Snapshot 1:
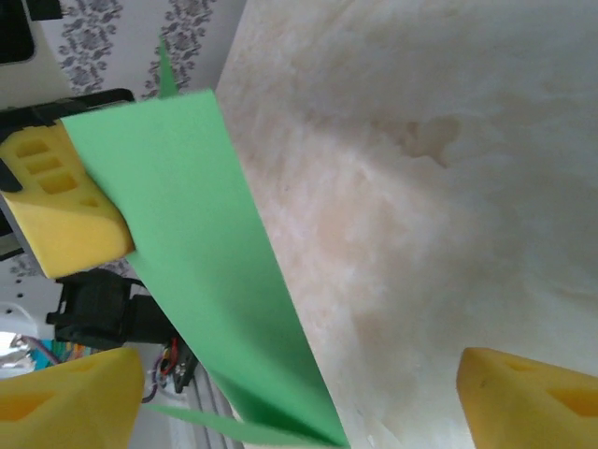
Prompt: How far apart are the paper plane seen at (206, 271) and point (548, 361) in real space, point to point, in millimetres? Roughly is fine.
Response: 129 millimetres

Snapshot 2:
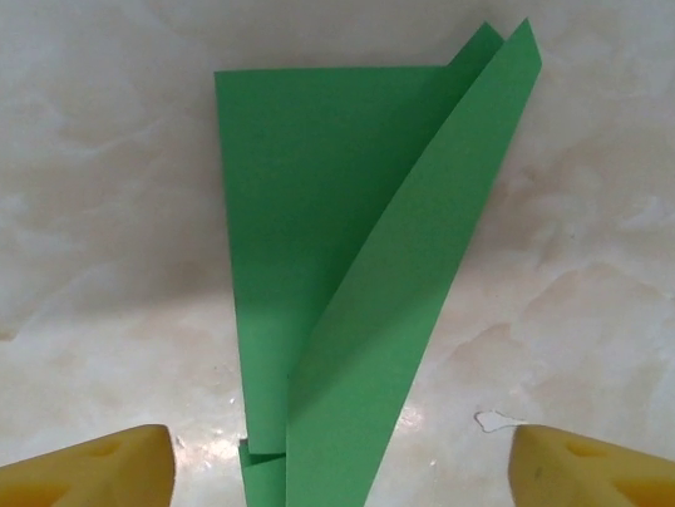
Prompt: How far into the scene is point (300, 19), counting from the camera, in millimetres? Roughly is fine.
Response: 121 millimetres

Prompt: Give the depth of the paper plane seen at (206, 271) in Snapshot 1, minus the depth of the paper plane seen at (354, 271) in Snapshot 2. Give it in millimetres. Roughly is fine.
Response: -20 millimetres

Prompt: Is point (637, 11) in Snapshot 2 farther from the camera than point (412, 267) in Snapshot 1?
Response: no

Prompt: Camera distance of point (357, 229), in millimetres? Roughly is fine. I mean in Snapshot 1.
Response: 243 millimetres

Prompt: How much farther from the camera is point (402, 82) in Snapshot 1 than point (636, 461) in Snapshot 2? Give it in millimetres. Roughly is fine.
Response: 164 millimetres

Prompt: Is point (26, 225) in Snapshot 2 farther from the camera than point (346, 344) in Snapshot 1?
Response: no

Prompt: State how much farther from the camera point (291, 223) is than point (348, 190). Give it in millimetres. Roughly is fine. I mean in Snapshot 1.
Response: 57 millimetres

